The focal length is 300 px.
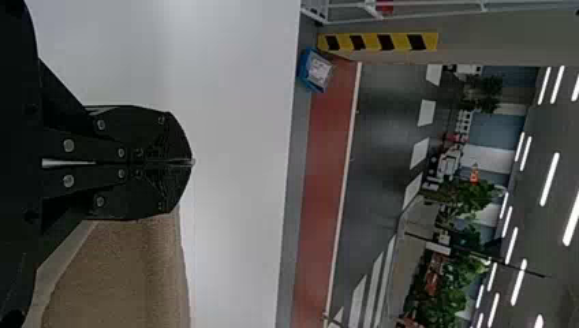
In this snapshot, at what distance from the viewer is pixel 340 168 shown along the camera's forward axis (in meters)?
2.996

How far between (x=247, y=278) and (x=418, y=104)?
5.913 meters

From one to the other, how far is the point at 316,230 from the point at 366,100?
1.515 metres

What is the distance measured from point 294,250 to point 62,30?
2.414m

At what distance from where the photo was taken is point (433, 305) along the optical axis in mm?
9299

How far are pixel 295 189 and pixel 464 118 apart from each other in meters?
13.067

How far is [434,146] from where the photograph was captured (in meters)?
8.985

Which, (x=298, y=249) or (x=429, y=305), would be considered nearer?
(x=298, y=249)

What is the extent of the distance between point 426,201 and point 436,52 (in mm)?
7135

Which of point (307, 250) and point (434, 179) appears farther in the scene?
point (434, 179)

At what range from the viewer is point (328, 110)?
2.523 meters

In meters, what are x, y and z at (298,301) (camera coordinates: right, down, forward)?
(0.082, 1.310, 2.786)

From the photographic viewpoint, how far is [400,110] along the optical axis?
459.5cm

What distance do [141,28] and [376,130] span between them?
3699mm

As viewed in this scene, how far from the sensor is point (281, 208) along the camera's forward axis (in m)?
0.601

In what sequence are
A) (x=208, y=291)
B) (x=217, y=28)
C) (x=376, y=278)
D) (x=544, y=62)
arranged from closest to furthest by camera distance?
(x=217, y=28) < (x=208, y=291) < (x=544, y=62) < (x=376, y=278)

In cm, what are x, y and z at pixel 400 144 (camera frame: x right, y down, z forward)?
(190.0, -31.8, 505.4)

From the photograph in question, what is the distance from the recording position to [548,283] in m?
5.183

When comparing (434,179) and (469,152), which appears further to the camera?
(469,152)

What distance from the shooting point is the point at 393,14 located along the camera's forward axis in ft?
5.697

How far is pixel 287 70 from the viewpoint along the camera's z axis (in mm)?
527

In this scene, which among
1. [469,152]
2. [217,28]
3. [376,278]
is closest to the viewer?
[217,28]

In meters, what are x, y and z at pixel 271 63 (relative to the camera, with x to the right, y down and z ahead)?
(-0.031, -0.164, 0.489)
